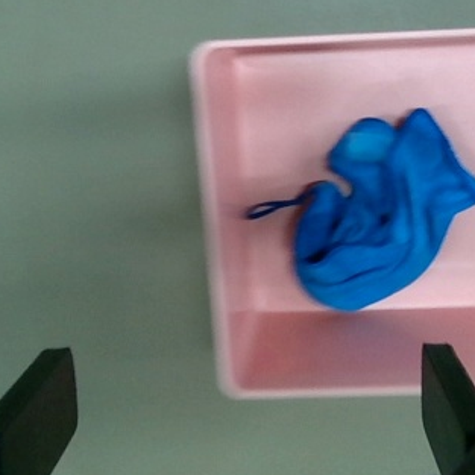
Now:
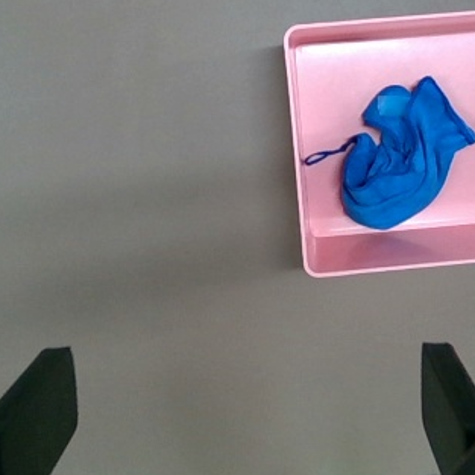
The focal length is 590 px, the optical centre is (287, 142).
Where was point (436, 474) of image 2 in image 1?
on the gripper
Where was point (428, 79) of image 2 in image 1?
[422, 112]
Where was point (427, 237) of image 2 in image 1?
[407, 324]
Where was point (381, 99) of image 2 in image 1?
[353, 137]
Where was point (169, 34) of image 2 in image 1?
[58, 32]
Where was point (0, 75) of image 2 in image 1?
out of view
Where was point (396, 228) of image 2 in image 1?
[366, 309]
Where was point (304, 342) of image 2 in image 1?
[243, 438]
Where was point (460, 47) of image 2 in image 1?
[473, 65]
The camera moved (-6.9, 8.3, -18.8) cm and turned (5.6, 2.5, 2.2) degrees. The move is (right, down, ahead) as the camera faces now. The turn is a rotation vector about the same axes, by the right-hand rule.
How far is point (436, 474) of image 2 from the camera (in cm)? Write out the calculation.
In image 1: it moves with the camera, so can't triangulate
Estimated depth ≈ 69.9 cm
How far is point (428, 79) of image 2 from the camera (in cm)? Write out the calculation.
In image 1: (422, 112)
Lens distortion: small
With the camera's turn undone = (422, 112) rotated by (-5.6, -2.5, -2.2) degrees = (395, 165)
Parallax in y = 165 - 79 = 86 px
Pixels from centre = 165 - 142 = 23 px
Depth = (focal length · move down - pixels from centre · move ahead) / parallax = (590 · 8.3 - 23 · (-18.8)) / 86 = (4897 - (-432.4)) / 86 = 5329.4 / 86 = 62.0 cm
